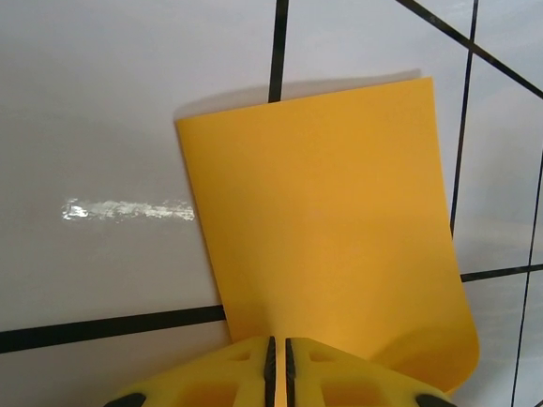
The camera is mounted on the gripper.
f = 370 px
What is the Euclidean distance from the gripper fingertips to the thin orange-yellow paper sheet at (x=318, y=188), in millimeters? Roughly is fine. Just the number.
=> 46
